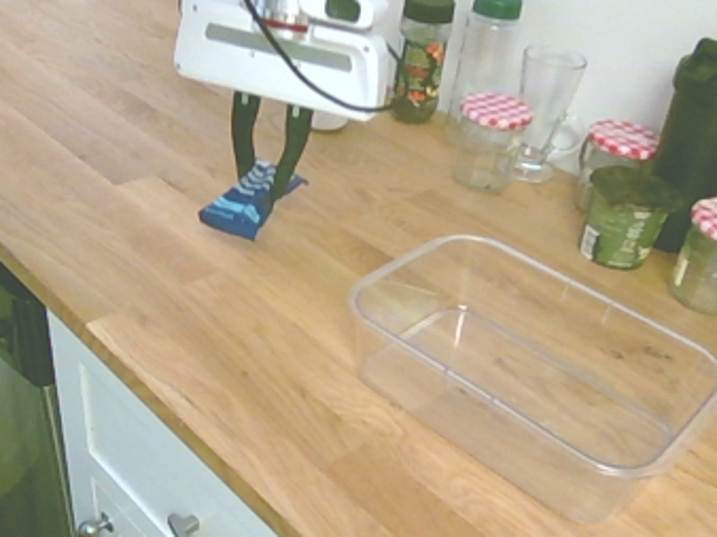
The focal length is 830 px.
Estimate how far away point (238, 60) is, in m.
0.749
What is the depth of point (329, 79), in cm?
73.0
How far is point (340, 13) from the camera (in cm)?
69.1
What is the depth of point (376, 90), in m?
0.719
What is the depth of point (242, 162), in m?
0.794
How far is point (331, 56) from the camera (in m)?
0.724
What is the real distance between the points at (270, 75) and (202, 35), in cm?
7.3
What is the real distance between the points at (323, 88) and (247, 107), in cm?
8.0
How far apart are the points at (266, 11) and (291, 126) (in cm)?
10.2
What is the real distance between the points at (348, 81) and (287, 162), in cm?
9.9
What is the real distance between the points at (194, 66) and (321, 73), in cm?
12.4
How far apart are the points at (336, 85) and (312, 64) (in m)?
0.028
